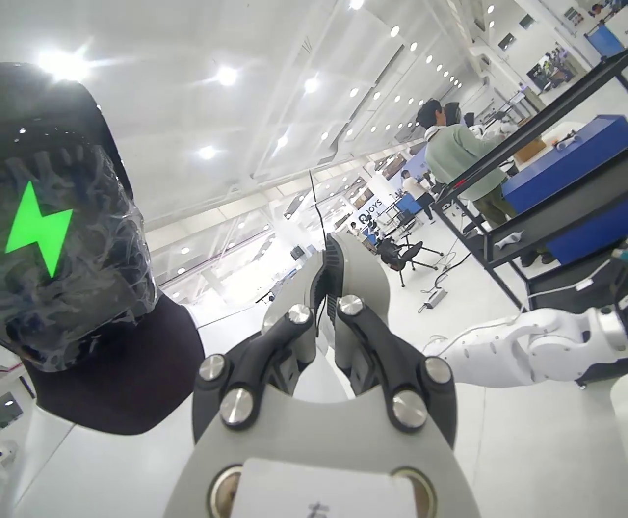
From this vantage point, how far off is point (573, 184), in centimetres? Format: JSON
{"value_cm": 96.1}
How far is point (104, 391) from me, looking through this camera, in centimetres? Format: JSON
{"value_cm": 15.8}
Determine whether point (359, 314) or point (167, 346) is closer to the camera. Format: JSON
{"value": "point (359, 314)"}
